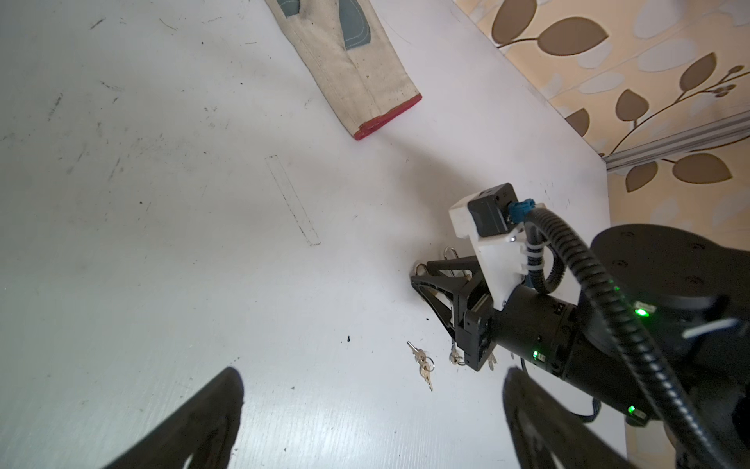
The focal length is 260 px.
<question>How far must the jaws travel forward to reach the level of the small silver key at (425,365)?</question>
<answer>14.8 centimetres</answer>
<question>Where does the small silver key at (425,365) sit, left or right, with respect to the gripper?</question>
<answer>right</answer>
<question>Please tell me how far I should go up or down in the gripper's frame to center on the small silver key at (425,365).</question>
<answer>down by 17.9 centimetres</answer>
